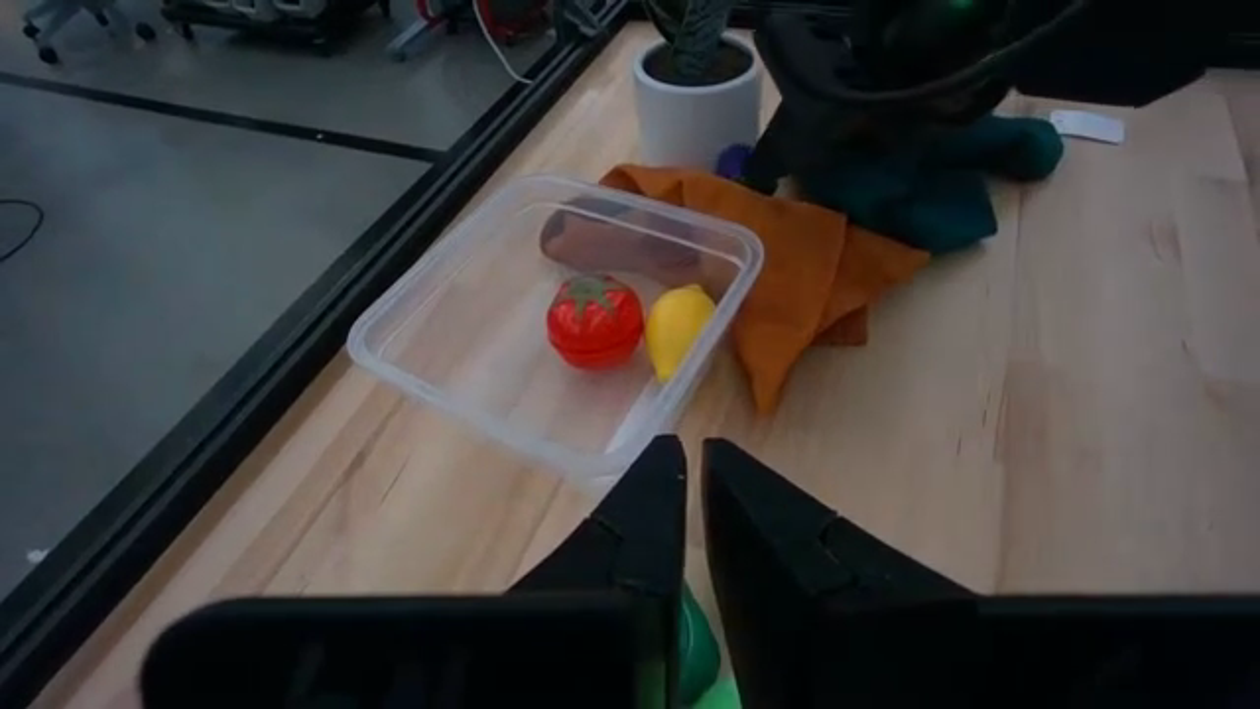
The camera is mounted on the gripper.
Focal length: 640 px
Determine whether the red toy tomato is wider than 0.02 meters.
Yes.
